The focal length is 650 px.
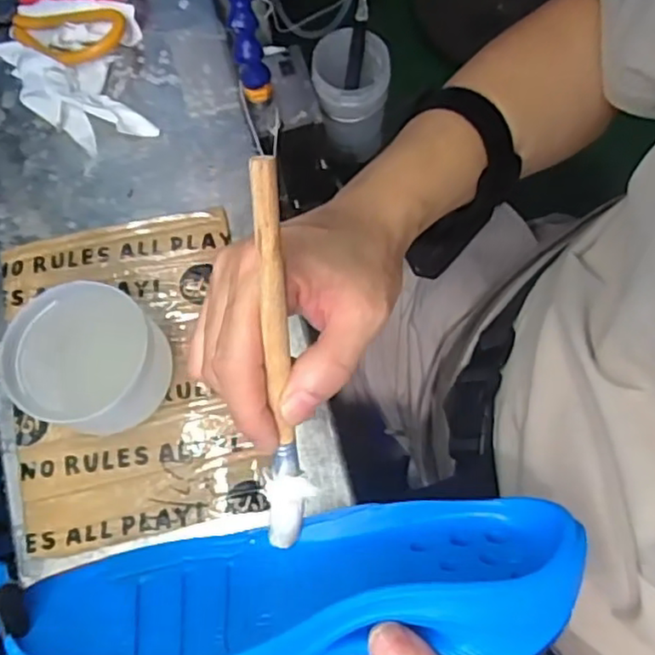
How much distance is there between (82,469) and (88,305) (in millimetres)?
121

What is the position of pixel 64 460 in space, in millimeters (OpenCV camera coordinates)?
(-187, 94, 461)

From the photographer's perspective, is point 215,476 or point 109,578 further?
point 215,476

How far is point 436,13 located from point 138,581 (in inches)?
60.28

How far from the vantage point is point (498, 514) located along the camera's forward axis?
0.317m

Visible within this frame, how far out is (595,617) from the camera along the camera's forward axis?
0.353 m

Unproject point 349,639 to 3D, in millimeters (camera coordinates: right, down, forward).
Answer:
(9, 125, 262)

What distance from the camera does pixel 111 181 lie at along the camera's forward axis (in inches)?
20.86

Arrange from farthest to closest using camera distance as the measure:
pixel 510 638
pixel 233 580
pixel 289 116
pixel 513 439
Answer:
pixel 289 116
pixel 513 439
pixel 233 580
pixel 510 638

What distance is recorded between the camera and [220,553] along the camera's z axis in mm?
313

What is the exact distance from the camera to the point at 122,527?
0.447 m

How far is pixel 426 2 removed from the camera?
1.512 meters

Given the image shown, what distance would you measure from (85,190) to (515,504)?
412 millimetres

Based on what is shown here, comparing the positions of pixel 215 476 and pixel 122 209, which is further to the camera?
pixel 122 209

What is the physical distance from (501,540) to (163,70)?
0.466 meters

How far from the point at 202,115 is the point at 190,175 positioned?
0.058m

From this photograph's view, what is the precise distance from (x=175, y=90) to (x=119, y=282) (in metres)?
0.180

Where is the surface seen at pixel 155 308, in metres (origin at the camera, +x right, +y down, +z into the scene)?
(-0.129, -0.014, 0.488)

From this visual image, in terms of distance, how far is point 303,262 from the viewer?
0.900 ft

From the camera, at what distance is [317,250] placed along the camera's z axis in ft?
0.916

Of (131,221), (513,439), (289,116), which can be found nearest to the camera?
(513,439)

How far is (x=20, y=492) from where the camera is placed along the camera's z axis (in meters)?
0.460

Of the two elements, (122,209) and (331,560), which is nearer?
(331,560)
